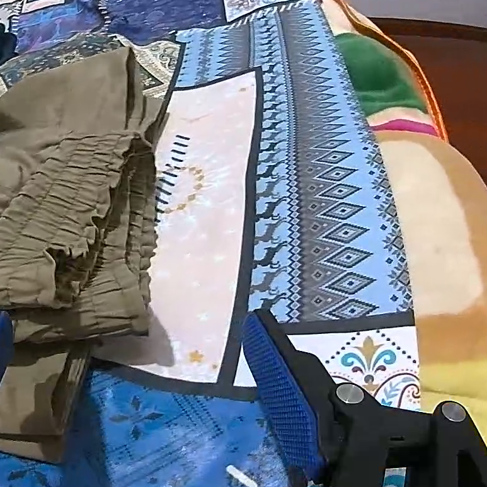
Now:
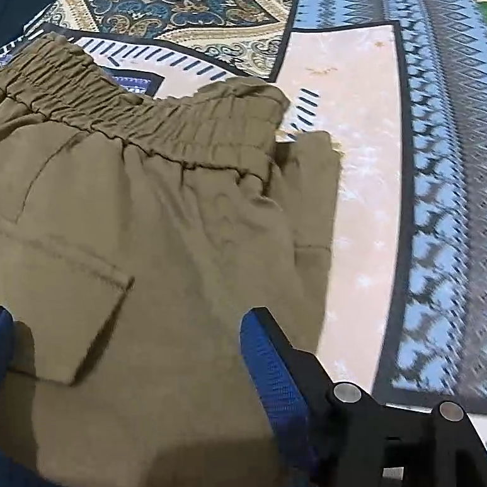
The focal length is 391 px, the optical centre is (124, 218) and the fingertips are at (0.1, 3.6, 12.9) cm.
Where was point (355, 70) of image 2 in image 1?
[221, 113]
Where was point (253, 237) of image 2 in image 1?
[133, 244]
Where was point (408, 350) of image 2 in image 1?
[256, 299]
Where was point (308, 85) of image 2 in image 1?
[182, 131]
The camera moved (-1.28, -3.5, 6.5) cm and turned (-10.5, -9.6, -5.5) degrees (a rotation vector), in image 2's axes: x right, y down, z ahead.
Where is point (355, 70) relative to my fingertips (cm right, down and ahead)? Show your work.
Match in image 1: (221, 113)
Lens distortion: too large to triangulate
Depth ≈ 22.1 cm
Right of the camera ≈ 15.9 cm
Down from the camera ≈ -10.2 cm
Offset = (right, down, depth) - fingertips = (15.9, -10.2, 22.1) - (0.1, 3.6, 12.9) = (15.8, -13.8, 9.2) cm
Between the fingers? no
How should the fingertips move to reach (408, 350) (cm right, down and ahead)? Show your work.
Match in image 1: (256, 299)
Lens distortion: too large to triangulate
Depth ≈ 11.1 cm
Right of the camera ≈ 10.6 cm
Down from the camera ≈ 4.9 cm
Offset = (right, down, depth) - fingertips = (10.6, 4.9, 11.1) - (0.1, 3.6, 12.9) = (10.5, 1.3, -1.8) cm
Between the fingers? no
